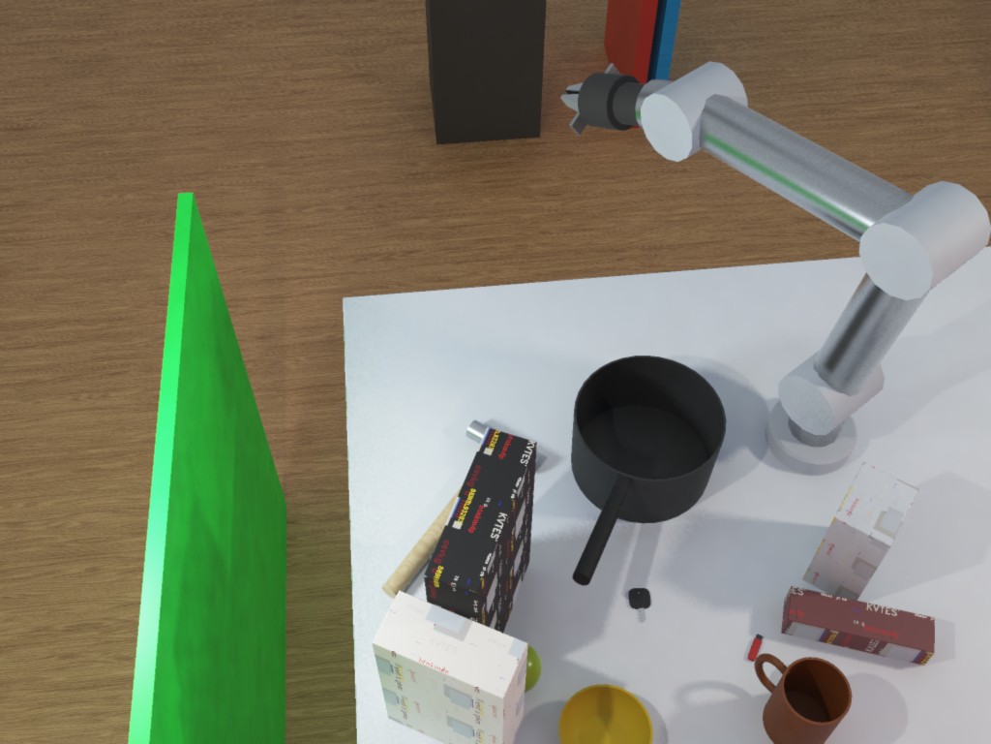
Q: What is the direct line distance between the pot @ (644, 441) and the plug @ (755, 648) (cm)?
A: About 33cm.
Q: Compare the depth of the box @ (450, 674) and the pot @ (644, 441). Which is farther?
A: I think the pot.
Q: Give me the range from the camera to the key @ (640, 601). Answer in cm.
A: Close to 141cm.
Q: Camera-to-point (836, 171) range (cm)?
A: I'd estimate 124cm.
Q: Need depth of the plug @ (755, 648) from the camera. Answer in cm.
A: Approximately 137cm.
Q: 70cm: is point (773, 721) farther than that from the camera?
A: yep
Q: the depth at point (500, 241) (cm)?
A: 265cm.
